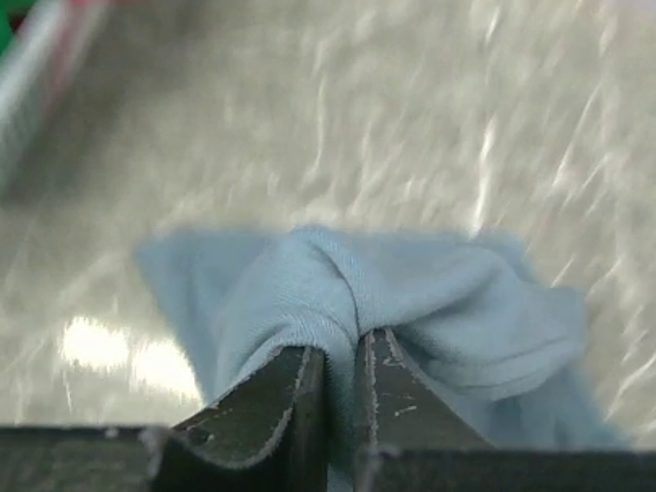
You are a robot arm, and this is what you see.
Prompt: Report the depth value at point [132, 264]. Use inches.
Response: 16.5 inches

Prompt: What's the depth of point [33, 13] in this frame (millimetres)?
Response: 354 millimetres

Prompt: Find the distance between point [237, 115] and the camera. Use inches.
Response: 18.2 inches

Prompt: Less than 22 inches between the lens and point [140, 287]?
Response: Yep

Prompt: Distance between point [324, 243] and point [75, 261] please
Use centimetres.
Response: 31.8 centimetres

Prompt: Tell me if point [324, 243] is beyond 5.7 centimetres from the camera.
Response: Yep

